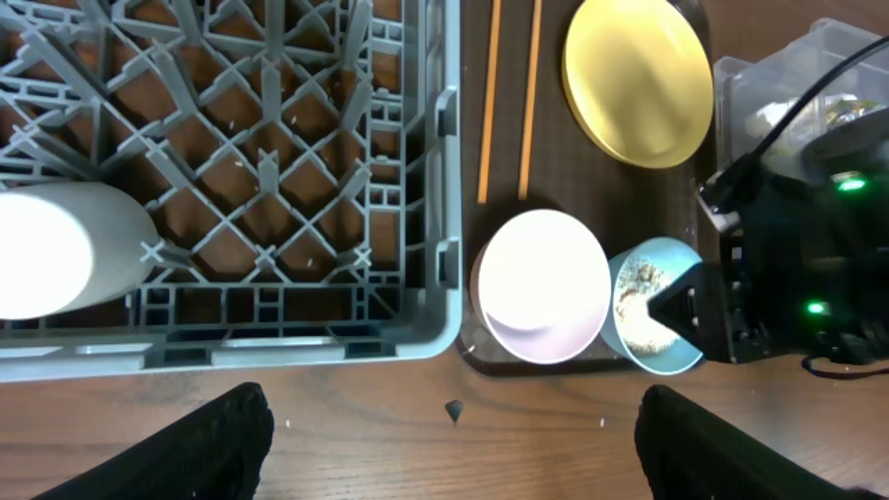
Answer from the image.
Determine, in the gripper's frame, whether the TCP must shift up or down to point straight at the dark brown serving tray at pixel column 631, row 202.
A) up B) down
B)

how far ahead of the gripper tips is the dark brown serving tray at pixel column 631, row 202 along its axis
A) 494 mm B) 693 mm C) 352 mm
C)

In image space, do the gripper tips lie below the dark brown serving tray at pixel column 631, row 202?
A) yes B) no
A)

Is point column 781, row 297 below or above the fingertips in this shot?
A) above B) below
A)

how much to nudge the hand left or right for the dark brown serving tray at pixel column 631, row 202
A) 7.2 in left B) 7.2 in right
B)

